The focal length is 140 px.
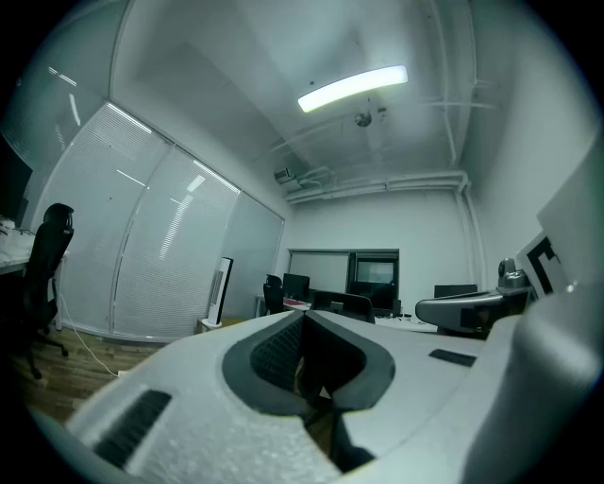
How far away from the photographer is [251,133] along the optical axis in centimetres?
230.3

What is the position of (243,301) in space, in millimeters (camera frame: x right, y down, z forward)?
(-992, 1018, 2213)

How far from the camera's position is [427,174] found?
5.654 ft

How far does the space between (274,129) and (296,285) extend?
11.049 feet

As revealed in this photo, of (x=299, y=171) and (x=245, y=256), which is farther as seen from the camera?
(x=299, y=171)

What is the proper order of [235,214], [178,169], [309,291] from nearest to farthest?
[178,169], [235,214], [309,291]

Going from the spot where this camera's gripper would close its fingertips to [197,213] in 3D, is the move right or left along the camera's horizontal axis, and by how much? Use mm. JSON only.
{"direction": "left", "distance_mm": 1416}

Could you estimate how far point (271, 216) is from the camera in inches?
112.27

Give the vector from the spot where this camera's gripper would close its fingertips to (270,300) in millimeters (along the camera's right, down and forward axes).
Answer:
(-491, 836, 1917)

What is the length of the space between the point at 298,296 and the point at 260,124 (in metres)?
3.552

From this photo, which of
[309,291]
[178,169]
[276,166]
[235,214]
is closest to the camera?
[178,169]

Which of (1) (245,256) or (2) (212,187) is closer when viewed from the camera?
(2) (212,187)

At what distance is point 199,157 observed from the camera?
1.581 meters

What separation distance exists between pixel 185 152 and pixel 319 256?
2891 millimetres

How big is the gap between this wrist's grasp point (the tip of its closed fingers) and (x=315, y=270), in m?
2.811

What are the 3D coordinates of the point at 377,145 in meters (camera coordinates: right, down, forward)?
(1.405, -1.812, 2.205)

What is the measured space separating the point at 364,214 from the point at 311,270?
5.069ft

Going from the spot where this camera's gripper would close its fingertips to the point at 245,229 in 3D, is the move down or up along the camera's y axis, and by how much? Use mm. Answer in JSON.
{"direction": "up", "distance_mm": 257}

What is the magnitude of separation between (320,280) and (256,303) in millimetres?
1298

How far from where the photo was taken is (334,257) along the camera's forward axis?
2.752 m

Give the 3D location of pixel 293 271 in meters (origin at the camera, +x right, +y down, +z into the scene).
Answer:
(-0.210, 0.684, 3.126)

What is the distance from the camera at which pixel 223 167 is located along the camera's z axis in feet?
6.377

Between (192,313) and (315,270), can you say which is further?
(315,270)

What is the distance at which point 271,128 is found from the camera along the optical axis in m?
2.623

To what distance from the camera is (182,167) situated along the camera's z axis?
142.4 centimetres

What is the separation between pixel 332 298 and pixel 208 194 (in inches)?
81.92

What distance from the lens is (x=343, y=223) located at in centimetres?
273.3
